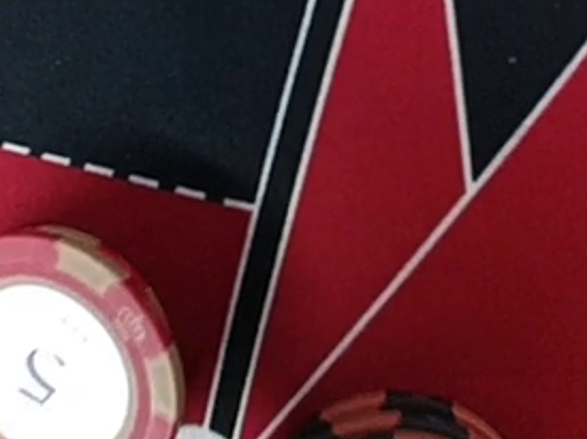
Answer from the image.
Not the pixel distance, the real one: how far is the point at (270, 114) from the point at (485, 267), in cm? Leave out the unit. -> 3.8
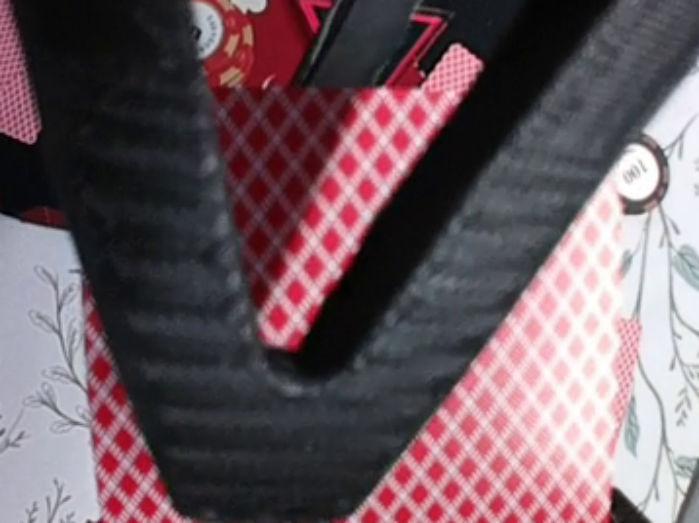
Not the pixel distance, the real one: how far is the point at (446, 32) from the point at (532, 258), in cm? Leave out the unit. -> 25.0
